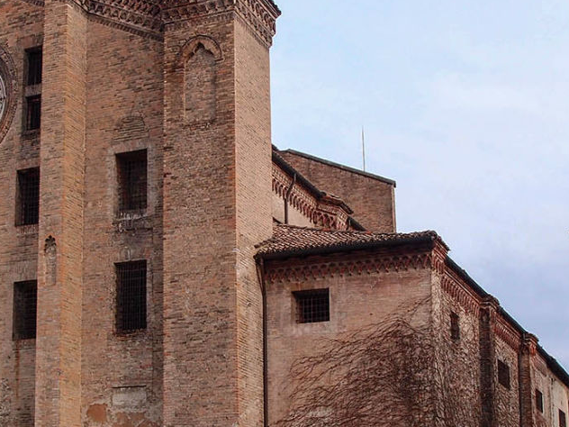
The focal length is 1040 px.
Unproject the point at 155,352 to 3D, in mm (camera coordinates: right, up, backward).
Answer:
(-2942, -3166, -23528)

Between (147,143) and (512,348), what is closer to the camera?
(147,143)

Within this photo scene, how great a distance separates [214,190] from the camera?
23563 millimetres

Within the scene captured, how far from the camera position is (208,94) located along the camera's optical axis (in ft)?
79.5

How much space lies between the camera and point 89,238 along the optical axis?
81.7 feet

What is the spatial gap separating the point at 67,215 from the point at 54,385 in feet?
13.3

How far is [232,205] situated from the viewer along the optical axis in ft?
76.4

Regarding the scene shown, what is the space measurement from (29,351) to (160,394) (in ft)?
11.6

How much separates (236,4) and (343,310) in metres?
7.52

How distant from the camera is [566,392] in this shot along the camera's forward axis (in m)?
42.2

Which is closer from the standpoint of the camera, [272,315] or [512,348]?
[272,315]

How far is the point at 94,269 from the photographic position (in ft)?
80.7

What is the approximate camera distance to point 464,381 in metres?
25.6

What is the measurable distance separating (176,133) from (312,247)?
4.11 meters

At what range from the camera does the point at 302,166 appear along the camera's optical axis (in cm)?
3781

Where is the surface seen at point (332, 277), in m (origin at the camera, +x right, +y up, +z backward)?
(1.11, -1.46, -23.87)

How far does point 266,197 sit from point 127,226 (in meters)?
3.39

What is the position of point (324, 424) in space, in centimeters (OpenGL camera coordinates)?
(89, -468, -2289)

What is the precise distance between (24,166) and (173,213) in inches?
180

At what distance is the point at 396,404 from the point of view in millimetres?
22536
